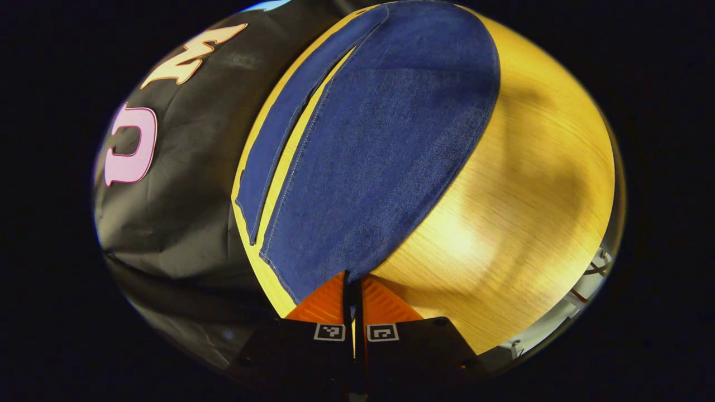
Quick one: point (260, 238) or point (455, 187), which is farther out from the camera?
point (260, 238)
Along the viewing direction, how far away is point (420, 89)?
112 mm
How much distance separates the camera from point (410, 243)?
114 mm
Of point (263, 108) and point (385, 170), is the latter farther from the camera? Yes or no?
no
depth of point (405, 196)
117 mm
